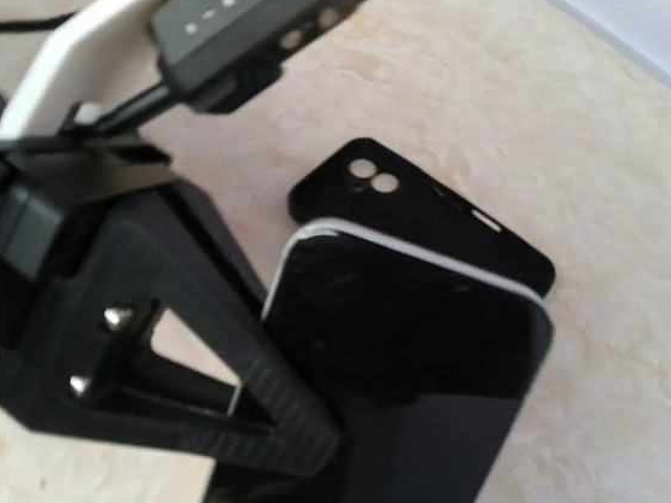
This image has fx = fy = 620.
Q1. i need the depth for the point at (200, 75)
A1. 12.9 cm

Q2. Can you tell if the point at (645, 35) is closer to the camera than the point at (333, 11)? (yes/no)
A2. No

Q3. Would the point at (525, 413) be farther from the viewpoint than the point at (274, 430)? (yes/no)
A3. Yes

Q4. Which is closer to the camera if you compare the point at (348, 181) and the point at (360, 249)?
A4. The point at (360, 249)

